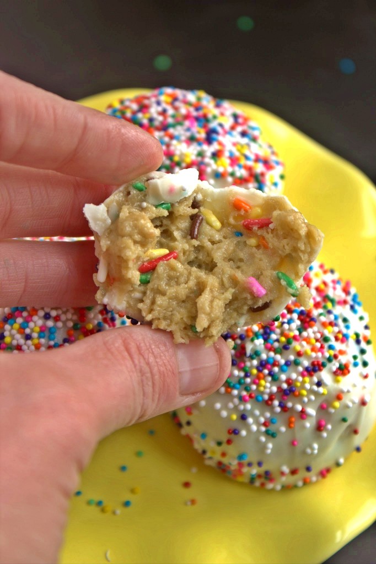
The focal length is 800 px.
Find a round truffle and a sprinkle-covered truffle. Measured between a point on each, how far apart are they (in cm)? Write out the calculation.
Round truffle: at (198, 253), depth ~ 14.7 cm
Sprinkle-covered truffle: at (205, 137), depth ~ 20.3 cm
Offset across the image ~ 3.2 cm
Depth offset = 20.3 - 14.7 = 5.6 cm
Straight-line distance = sqrt(offset across the image**2 + depth offset**2) = sqrt(3.2**2 + 5.6**2) = 6.4 cm
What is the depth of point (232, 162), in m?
0.201
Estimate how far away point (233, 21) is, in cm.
23.0
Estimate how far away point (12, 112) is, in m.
0.141
